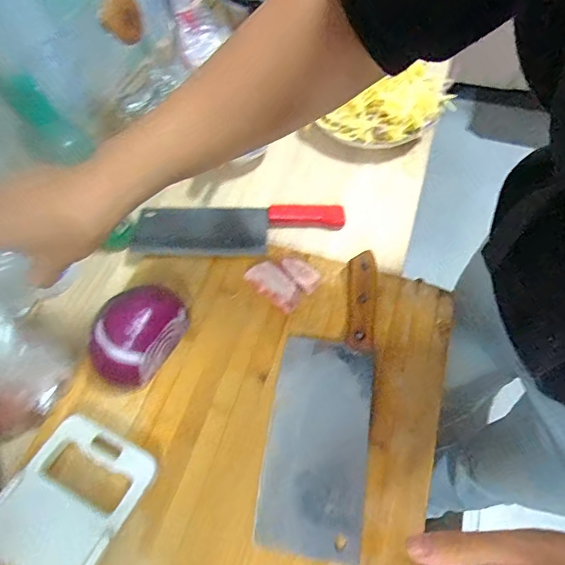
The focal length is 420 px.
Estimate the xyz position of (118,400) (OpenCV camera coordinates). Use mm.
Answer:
(-164, 118, 423)

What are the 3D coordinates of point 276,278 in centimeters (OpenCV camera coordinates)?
(-0.7, -0.4, 46.7)

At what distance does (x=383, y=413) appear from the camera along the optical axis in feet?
1.340

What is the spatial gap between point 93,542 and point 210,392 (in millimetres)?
152

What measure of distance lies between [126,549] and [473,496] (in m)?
0.666

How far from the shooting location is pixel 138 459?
0.380 m

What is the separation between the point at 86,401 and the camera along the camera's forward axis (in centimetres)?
42.6

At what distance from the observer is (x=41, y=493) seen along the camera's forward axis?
0.355 metres

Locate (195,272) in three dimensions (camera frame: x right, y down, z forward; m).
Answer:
(-0.102, -0.012, 0.496)

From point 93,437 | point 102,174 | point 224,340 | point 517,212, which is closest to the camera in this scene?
point 102,174

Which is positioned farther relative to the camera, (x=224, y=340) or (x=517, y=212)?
(x=224, y=340)

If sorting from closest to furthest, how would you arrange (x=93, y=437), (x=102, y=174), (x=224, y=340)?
(x=102, y=174), (x=93, y=437), (x=224, y=340)

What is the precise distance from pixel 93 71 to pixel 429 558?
708 millimetres

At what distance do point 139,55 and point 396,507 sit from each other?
717 mm

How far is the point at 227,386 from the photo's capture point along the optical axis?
1.400 ft

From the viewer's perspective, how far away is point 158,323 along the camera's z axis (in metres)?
0.411

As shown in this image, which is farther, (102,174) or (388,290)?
(388,290)

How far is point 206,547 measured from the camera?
13.94 inches

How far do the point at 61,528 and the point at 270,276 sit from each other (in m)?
0.294

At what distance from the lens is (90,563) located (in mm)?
329

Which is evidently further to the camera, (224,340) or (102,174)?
(224,340)

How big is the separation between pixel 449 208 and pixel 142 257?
403 millimetres

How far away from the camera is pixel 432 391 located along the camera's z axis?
16.57 inches
